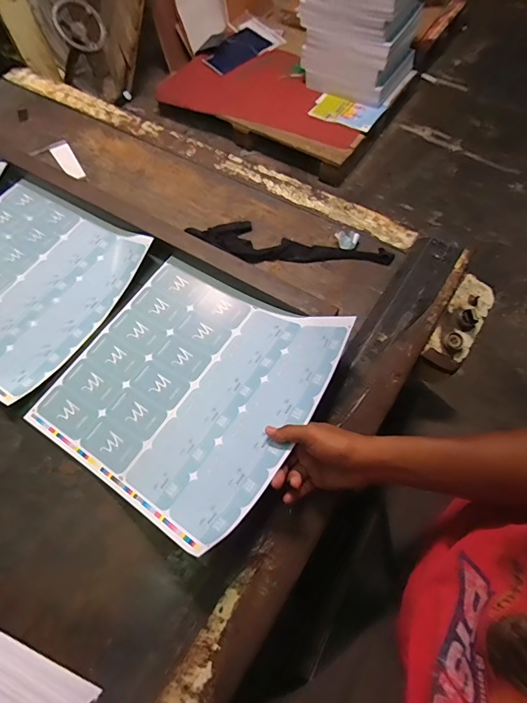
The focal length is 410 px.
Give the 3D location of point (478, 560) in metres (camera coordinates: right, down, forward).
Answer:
(0.224, 0.217, 0.422)

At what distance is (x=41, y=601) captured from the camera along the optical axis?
51.3cm

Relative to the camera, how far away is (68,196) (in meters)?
0.798

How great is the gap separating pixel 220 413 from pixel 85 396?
0.226 m

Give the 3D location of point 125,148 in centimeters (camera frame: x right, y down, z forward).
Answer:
(-30.4, -44.6, 89.2)

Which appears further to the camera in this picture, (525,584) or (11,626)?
(11,626)

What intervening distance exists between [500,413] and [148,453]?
131.2 cm

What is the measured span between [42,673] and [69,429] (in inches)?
12.55

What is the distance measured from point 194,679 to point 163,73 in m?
2.748

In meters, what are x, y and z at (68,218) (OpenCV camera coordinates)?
(-0.384, -0.262, 0.798)

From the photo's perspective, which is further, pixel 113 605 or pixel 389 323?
pixel 389 323

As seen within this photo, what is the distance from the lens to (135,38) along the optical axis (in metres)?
2.056

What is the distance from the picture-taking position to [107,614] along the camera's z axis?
0.510 m

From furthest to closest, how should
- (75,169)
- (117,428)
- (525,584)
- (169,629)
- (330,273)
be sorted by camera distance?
(75,169) → (330,273) → (117,428) → (169,629) → (525,584)

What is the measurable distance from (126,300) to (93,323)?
6.8cm

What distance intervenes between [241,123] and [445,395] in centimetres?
154.9

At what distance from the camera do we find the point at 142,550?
21.14 inches

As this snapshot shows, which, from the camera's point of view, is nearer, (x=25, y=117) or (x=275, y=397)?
(x=275, y=397)

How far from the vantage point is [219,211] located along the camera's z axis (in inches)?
31.22

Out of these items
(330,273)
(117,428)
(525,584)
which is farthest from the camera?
(330,273)

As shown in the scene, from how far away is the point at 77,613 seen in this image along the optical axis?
1.670 feet

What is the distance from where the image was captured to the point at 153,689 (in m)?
0.469

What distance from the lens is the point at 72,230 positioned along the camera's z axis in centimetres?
78.3
